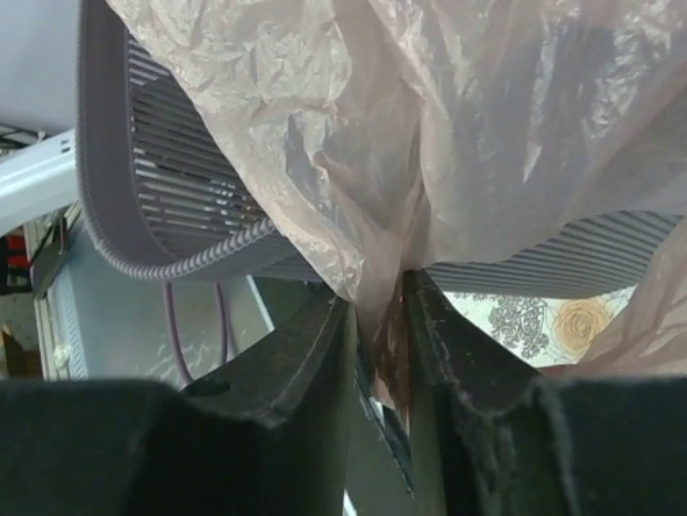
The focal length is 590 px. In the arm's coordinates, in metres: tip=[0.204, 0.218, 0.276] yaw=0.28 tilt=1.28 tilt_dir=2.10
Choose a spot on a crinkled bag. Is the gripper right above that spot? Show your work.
Crinkled bag: pixel (483, 56)
Spot straight below the gripper: (678, 338)
Error right in the image: about 0.048 m (measured in the arm's xy plane; from this camera angle, the point appears left of the landing spot)
Error up in the image: about 0.032 m
Image right, in the arm's axes = (cos(yaw), sin(yaw)) = (cos(0.28), sin(0.28)) = (0.961, 0.276)
Image up, in the arm's axes = (-sin(yaw), cos(yaw)) = (-0.276, 0.961)
Move = error right * image right + error up * image up = 0.048 * (0.961, 0.276) + 0.032 * (-0.276, 0.961) = (0.037, 0.044) m
Target = tip + move = (0.204, 0.218) + (0.037, 0.044) = (0.241, 0.262) m
Distance to move = sqrt(0.037^2 + 0.044^2) = 0.057 m
Lined up (within 0.02 m)? 0.057 >= 0.02, so no
